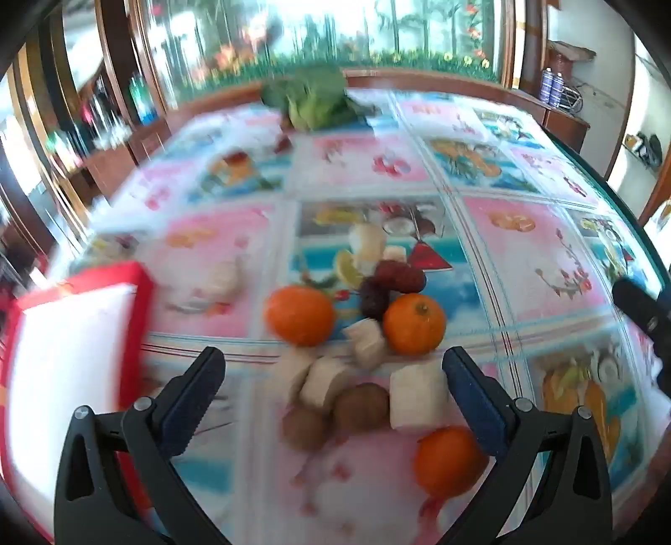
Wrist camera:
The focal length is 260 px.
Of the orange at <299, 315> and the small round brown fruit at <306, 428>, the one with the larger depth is the orange.
